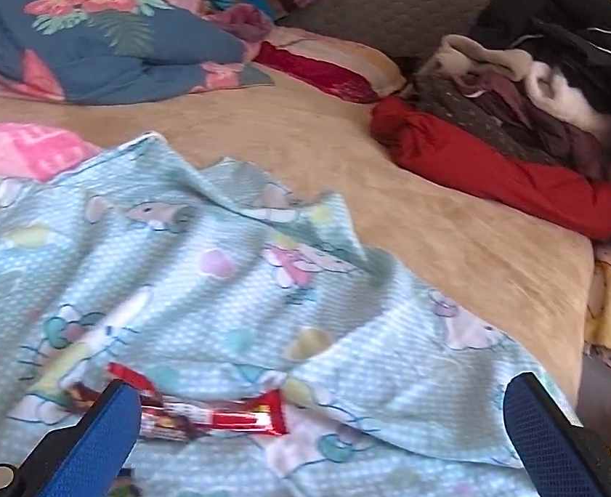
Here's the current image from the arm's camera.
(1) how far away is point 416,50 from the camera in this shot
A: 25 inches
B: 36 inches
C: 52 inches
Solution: C
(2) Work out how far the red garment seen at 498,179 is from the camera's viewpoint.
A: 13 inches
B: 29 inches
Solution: B
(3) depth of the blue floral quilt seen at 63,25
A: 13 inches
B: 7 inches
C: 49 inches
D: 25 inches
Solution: D
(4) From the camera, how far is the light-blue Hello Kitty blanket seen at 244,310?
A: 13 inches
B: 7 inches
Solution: A
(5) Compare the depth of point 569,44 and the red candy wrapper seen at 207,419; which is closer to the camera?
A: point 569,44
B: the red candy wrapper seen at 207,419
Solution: B
